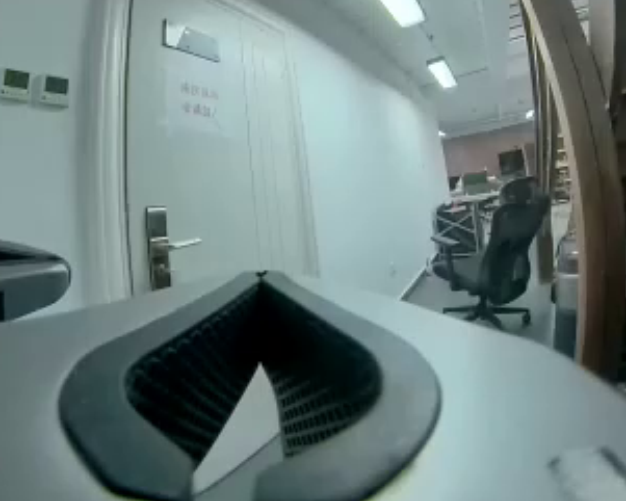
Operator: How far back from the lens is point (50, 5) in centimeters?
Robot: 49.9
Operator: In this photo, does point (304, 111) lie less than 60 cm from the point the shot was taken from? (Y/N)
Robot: N.
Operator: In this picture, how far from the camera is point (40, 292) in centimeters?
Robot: 15.6
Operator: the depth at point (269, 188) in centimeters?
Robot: 133.0
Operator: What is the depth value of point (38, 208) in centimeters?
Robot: 62.5
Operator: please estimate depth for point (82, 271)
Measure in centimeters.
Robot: 74.5
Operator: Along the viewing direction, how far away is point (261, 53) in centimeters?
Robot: 121.9
